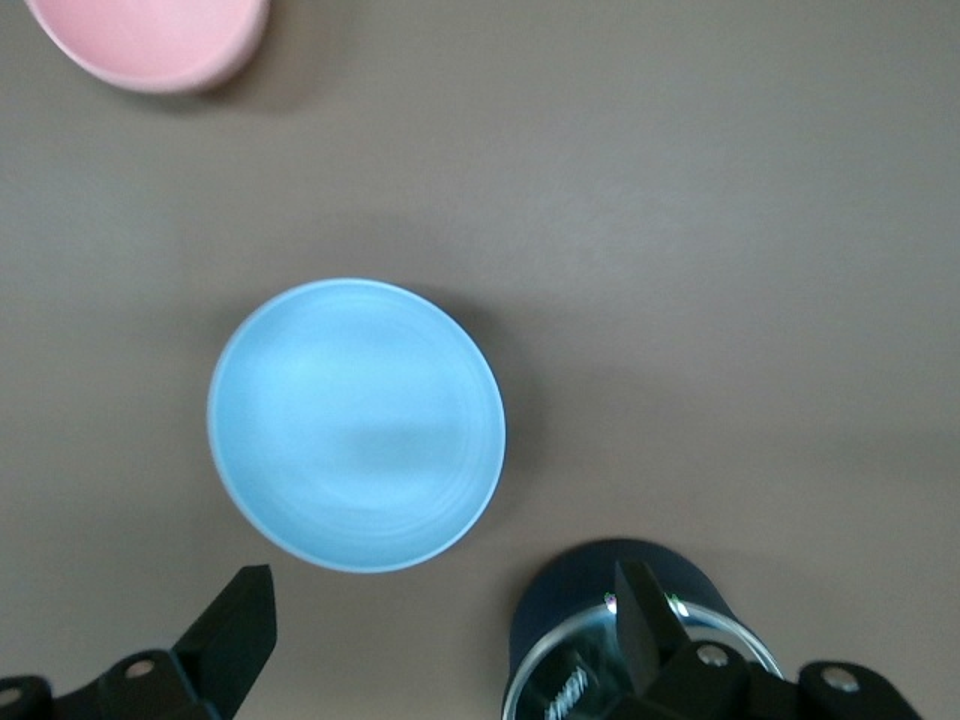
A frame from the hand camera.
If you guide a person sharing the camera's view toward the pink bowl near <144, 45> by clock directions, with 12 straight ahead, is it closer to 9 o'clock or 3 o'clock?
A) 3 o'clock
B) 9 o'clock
B
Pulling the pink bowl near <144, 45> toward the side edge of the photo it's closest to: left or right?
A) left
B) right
A
